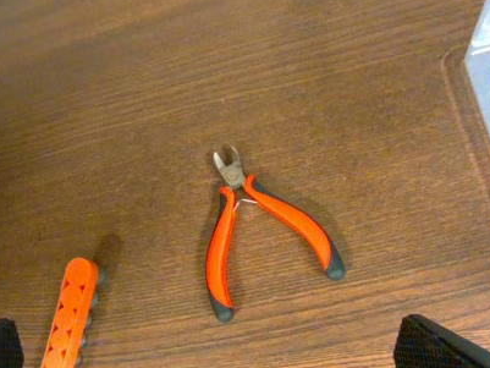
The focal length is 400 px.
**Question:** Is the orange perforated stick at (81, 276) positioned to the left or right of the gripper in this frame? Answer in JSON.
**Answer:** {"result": "left"}

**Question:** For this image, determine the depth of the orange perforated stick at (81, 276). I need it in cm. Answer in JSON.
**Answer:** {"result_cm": 25.7}

